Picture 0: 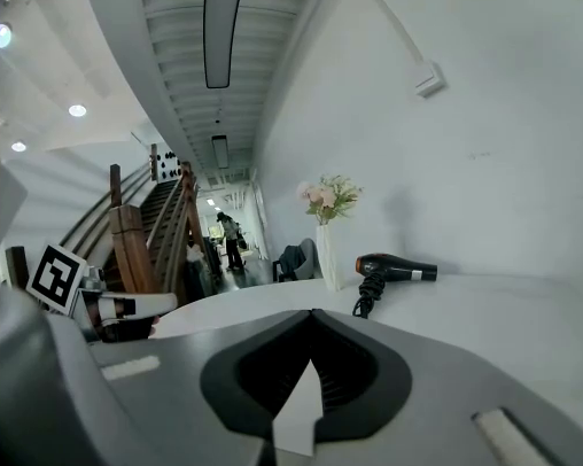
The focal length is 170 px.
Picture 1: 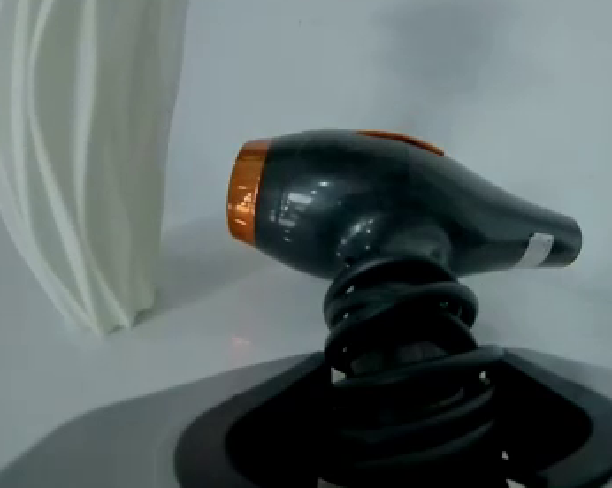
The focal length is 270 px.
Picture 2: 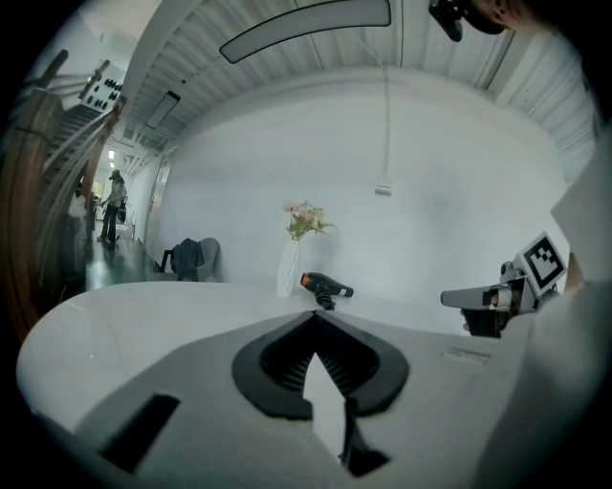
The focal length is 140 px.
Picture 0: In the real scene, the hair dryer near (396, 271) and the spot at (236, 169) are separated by 3.96 meters, point to point.
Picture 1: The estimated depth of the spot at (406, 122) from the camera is 0.30 meters.
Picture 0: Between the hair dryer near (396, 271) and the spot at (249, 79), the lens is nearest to the hair dryer near (396, 271).
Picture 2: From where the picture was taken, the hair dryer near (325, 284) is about 0.57 meters away.
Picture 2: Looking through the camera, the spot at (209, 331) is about 0.25 meters away.
